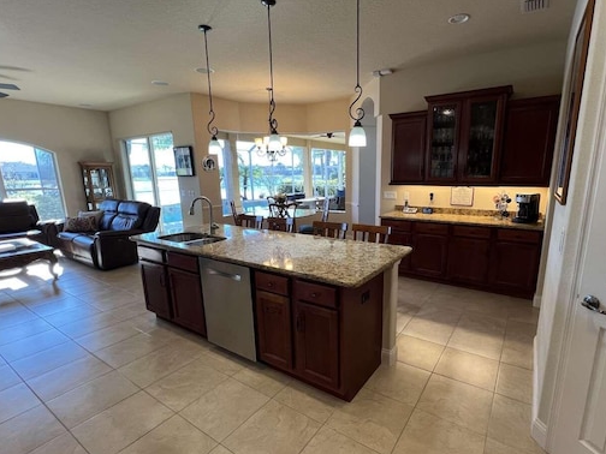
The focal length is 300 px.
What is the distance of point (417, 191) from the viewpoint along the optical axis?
4332 millimetres

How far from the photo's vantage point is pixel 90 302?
160 inches

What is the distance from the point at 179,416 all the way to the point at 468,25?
13.5 feet

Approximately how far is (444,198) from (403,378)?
9.18 ft

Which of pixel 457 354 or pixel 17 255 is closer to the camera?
pixel 457 354

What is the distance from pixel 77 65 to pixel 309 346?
15.8 ft

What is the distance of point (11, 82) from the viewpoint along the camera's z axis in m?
5.31

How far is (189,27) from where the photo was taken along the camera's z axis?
318 cm

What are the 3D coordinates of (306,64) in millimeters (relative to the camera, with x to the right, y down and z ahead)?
(81, -2167, 4134)

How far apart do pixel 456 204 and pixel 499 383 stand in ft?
8.47

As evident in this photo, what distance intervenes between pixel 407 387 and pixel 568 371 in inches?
40.9

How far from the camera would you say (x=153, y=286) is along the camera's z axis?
327 cm

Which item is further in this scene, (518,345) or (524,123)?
(524,123)

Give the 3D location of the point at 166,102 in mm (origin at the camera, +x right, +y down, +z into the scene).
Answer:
(-2560, -2384, 6250)

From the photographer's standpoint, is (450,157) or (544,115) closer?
(544,115)

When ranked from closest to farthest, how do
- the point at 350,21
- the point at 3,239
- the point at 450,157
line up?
the point at 350,21 < the point at 450,157 < the point at 3,239

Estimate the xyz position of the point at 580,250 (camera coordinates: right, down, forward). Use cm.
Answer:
(133, 11, 130)

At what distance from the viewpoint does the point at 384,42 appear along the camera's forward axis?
131 inches

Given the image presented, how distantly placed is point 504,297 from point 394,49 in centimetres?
323

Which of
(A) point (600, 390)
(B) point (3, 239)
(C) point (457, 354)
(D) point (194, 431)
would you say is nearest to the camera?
(A) point (600, 390)

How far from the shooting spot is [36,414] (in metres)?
2.18

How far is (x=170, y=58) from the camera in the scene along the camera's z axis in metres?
4.06

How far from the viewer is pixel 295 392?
2165mm
